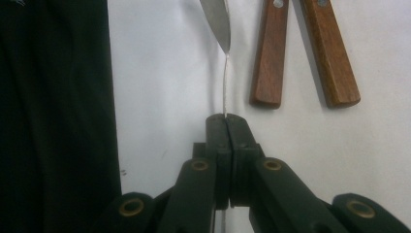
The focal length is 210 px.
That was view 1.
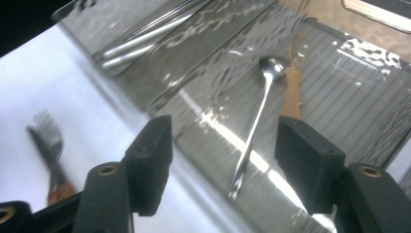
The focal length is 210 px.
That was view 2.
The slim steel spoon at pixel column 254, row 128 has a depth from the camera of 23.3 cm.
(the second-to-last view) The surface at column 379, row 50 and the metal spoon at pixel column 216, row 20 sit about 10.9 cm from each other.
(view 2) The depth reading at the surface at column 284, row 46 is 27.7 cm.
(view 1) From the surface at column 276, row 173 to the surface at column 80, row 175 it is 10.0 cm.
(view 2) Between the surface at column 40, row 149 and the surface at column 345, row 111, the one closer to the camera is the surface at column 345, row 111.
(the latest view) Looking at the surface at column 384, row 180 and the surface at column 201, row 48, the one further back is the surface at column 201, row 48.
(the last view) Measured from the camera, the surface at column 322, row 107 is 23.2 cm away.
